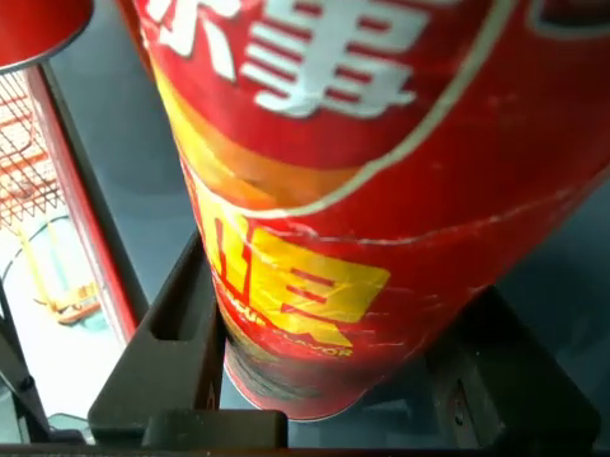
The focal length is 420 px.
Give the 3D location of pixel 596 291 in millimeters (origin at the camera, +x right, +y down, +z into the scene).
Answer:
(140, 30, 206)

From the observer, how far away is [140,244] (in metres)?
0.208

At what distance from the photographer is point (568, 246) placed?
0.218 m

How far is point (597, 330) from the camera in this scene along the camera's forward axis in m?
0.196

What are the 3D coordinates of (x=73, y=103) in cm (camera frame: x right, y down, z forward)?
(-14.7, -8.0, 26.1)

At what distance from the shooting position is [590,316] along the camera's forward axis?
0.199 metres

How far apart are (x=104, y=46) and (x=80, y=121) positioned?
73mm

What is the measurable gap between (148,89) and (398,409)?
232mm

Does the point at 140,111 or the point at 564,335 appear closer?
the point at 564,335

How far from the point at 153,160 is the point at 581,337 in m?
0.231

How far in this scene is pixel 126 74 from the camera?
273 mm

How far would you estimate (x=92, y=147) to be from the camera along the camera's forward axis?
0.240 m

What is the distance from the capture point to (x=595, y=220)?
22.6cm

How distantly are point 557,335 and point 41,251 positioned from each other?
1399mm

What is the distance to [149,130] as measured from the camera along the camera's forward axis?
246 millimetres

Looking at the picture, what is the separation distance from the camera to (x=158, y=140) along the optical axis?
241mm

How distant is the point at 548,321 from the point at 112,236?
215 millimetres

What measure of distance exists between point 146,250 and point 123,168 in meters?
0.055

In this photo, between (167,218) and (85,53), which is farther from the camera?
(85,53)

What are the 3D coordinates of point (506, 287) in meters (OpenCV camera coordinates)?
(0.097, 0.029, 0.206)
